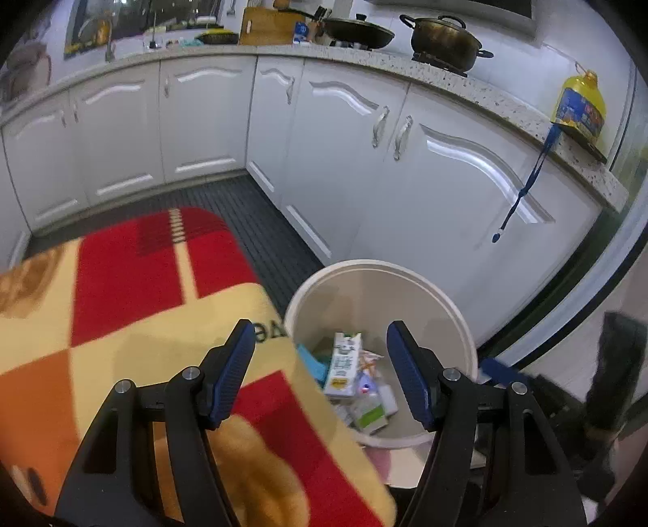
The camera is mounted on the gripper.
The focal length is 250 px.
Between the white bin located at (376, 269) and the red-and-yellow blanket located at (133, 323), which is further from where the shot was taken?

white bin

Tell me the distance from the viewpoint to the carton located at (344, 364). Use mm. No need to be exact.

388

At what distance from the camera does the spot at pixel (172, 246) appear in mm? No need to be exact.

225

Tell me whether the spot at pixel (449, 228) is closer to the camera than the spot at pixel (214, 226). (yes/no)

No.

State how much farther from the camera the spot at pixel (361, 69) is than the spot at pixel (126, 303). Use mm. No need to be exact.

312

Looking at this photo, what's the depth of the spot at pixel (391, 75) in mm? No need to be exact.

426

depth of the spot at pixel (249, 440)
Use mm. No need to be exact.

128

Give me the direct distance from the carton located at (344, 364) to the white bin located at (376, 269). Use mm. No need to be exact.

164

